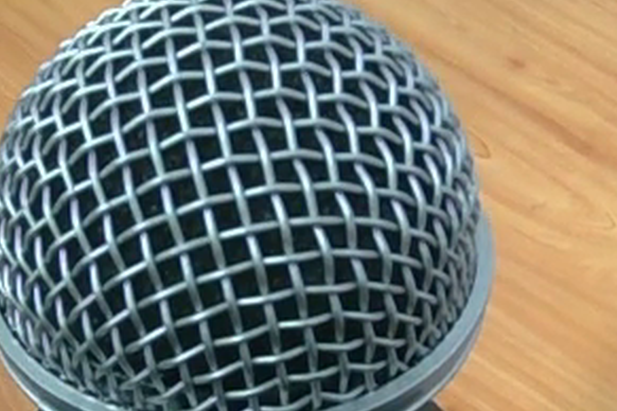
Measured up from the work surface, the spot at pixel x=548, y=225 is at 0.0 centimeters.
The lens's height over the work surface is 36.3 centimeters.
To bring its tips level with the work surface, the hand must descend 21.8 centimeters.
